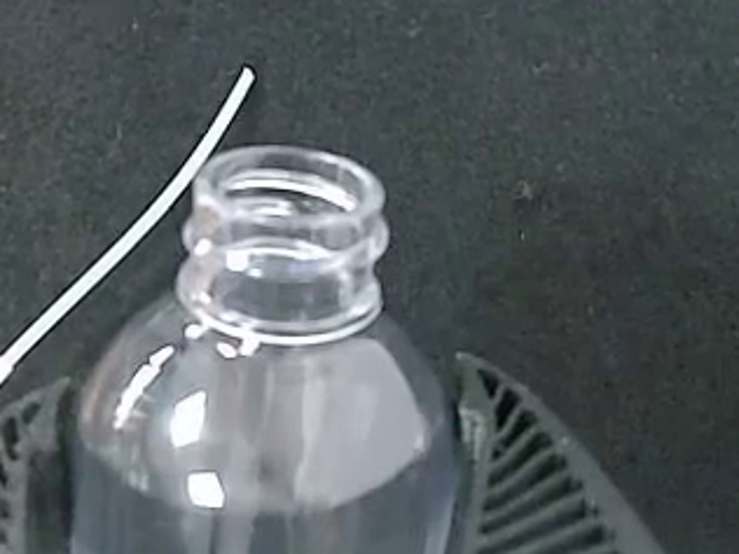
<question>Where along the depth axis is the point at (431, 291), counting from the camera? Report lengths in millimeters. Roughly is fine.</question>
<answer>233</answer>
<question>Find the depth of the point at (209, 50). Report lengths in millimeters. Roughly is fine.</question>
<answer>257</answer>
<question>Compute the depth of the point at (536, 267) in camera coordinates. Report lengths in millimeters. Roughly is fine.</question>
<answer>234</answer>
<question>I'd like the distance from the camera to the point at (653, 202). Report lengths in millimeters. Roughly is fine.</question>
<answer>239</answer>
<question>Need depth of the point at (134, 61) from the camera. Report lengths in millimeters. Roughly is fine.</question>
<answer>256</answer>
